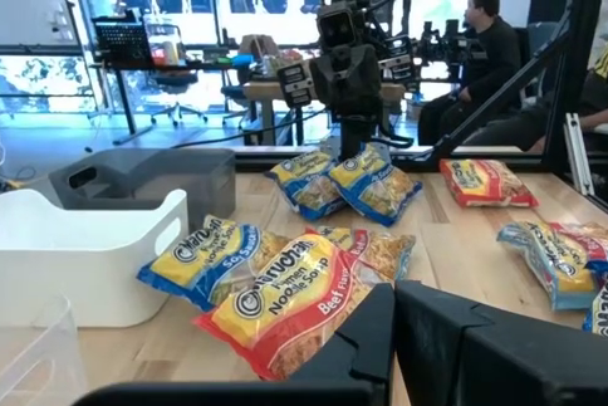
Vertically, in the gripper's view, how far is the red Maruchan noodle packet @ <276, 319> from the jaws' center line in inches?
down: 4.0 inches
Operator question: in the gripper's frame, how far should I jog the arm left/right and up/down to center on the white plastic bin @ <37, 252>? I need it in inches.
left: 10.2 inches; down: 2.7 inches
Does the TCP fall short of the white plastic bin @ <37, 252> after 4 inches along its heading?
yep
